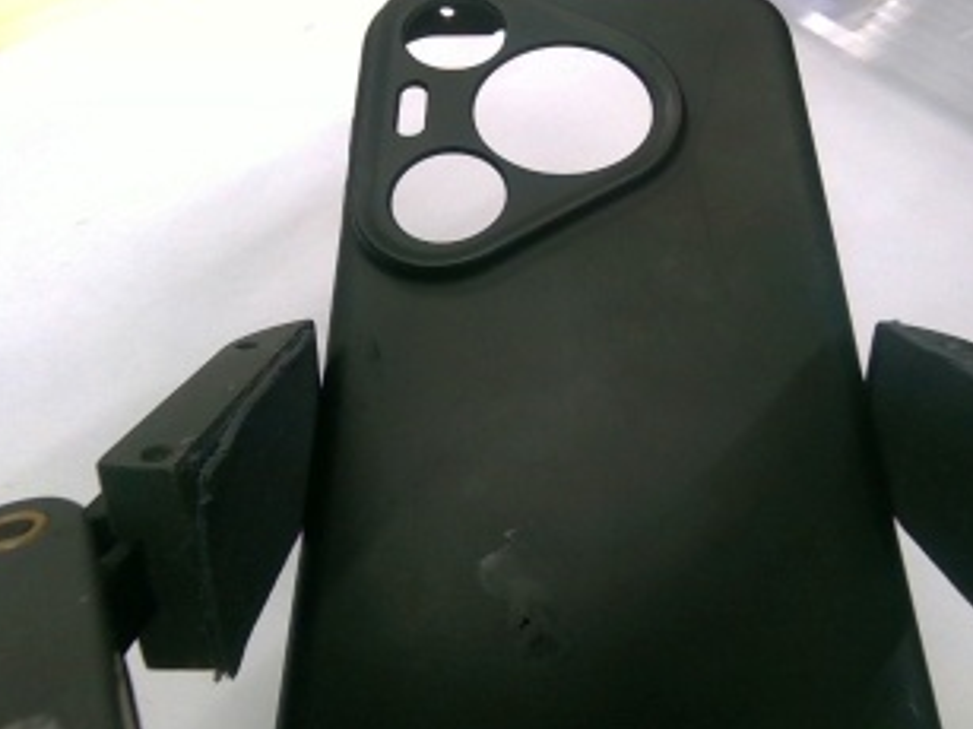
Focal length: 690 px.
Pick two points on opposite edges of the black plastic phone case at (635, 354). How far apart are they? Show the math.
Physical size ≈ 6.7 cm
Endpoints: (330, 353), (853, 356)
Size in the image = √((853 - 330)² + (356 - 353)²) = 523 px
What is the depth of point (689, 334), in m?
0.088
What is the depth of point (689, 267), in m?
0.092
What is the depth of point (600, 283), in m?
0.091
